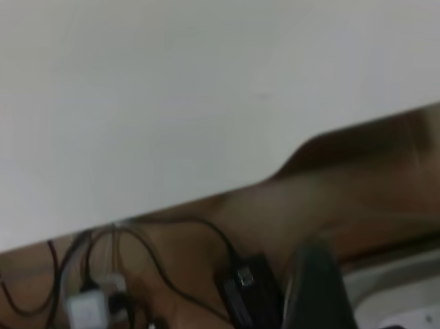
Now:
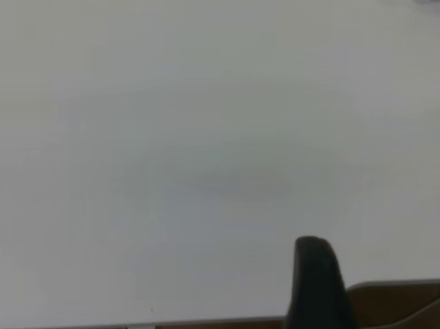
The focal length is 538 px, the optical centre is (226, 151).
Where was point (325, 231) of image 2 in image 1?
[270, 90]
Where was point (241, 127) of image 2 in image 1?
out of view
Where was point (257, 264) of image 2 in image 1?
[204, 141]
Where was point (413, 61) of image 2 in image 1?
out of view
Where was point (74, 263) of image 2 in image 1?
[10, 180]
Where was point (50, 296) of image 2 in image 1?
out of view
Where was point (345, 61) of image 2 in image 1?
out of view
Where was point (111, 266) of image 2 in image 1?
[51, 175]
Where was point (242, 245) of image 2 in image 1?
[185, 125]
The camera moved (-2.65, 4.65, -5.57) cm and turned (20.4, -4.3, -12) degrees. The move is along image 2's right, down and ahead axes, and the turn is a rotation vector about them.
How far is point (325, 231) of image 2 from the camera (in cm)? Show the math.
In image 1: (270, 90)
Lens distortion: small
With the camera's turn undone = (270, 90) rotated by (-20.4, 4.3, 12) degrees = (304, 299)
Disparity in y = 299 − 231 = 68 px
Pixels from centre = 299 − 151 = 148 px
Depth = (focal length × move down − pixels from centre × move ahead) / disparity = (538 × 4.65 − 148 × (-5.57)) / 68 = (2501.7 − (-824.36)) / 68 = 3326.06 / 68 = 48.9 cm
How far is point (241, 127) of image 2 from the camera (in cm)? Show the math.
In image 1: out of view, so can't triangulate
Estimated depth ≈ 53.4 cm
